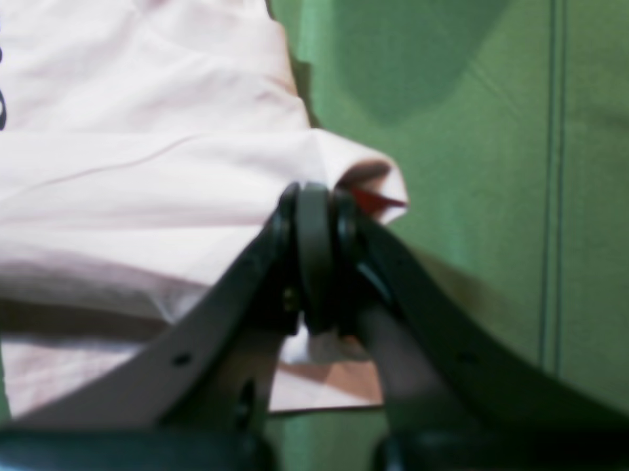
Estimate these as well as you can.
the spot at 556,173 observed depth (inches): 6.9
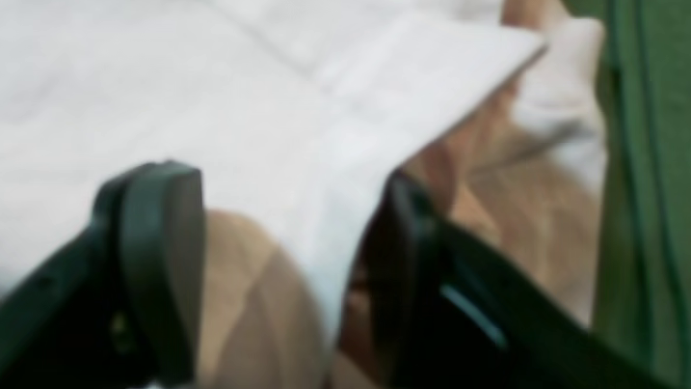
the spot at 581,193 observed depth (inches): 4.9
